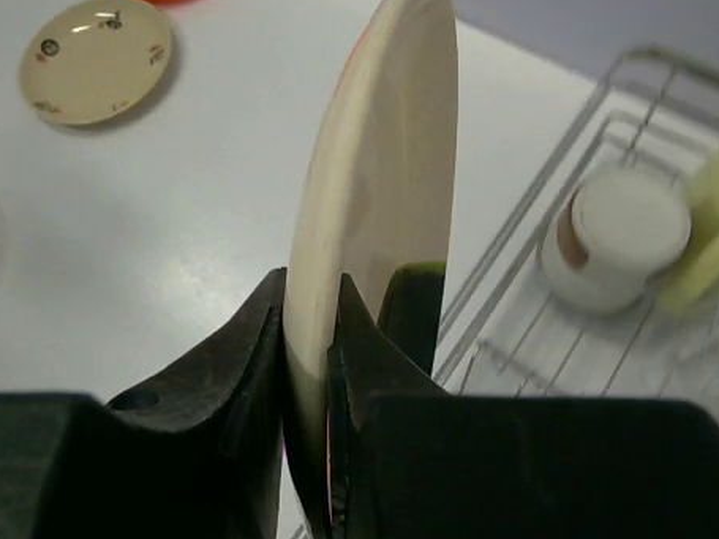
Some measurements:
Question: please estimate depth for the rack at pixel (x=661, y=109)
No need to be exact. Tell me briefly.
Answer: 50 centimetres.

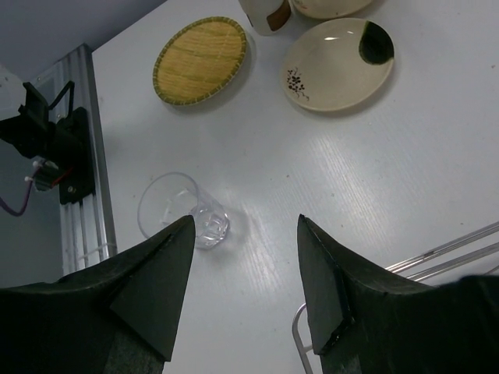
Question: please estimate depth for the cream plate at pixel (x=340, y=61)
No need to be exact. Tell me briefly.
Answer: 43 centimetres.

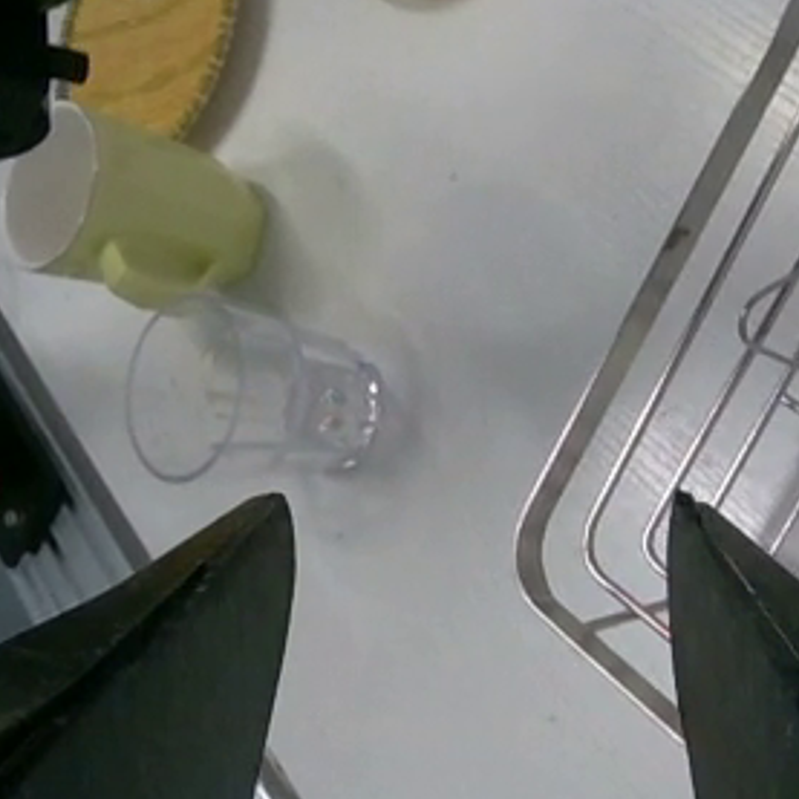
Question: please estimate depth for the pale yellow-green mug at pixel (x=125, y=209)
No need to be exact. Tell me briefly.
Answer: 53 centimetres.

